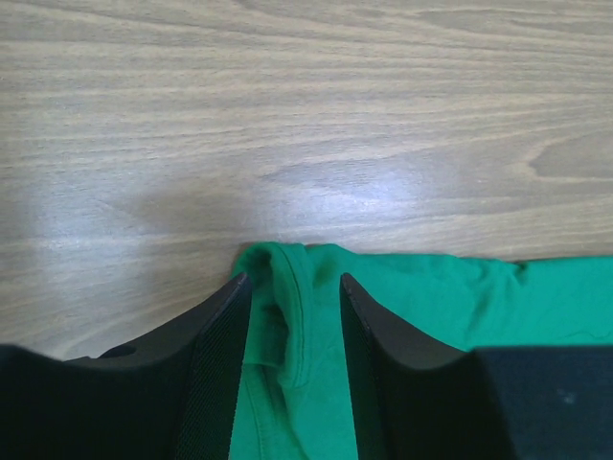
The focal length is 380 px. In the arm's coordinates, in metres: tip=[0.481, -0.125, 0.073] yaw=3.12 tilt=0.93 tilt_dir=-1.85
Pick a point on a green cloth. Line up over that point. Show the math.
Green cloth: at (469, 302)
Spot straight below the gripper: (272, 273)
Offset right in the picture ≈ 0.134 m
Offset up in the picture ≈ -0.024 m
Picture right, in the arm's axes = (cos(yaw), sin(yaw)) = (cos(3.12), sin(3.12)) = (-1.000, 0.022)
Picture up, in the arm's axes = (-sin(yaw), cos(yaw)) = (-0.022, -1.000)
Move = offset right × picture right + offset up × picture up = 0.134 × (-1.000, 0.022) + (-0.024) × (-0.022, -1.000) = (-0.133, 0.027) m
Goal = tip + move = (0.481, -0.125) + (-0.133, 0.027) = (0.348, -0.098) m
Length of the move = √((-0.133)² + 0.027²) = 0.136 m
Lined up to begin with (within 0.02 m)? 0.136 ≥ 0.02, so no
